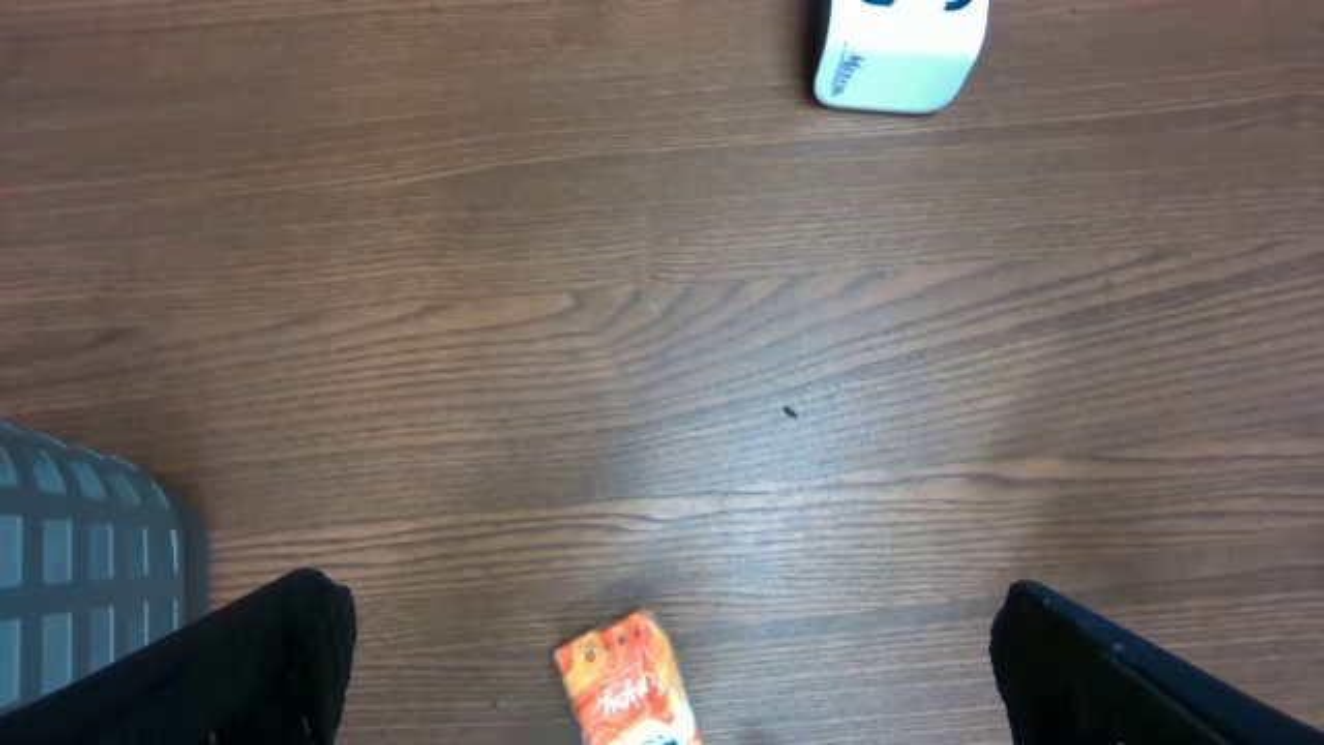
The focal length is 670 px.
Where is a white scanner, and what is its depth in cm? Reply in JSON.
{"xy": [903, 44], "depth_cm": 38.1}
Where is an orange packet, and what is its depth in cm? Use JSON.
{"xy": [617, 665], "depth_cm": 32.2}
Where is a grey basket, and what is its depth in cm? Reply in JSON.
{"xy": [104, 541], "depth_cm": 26.1}
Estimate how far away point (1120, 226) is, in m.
0.417
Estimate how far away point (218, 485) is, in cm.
36.4
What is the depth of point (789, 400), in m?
0.384
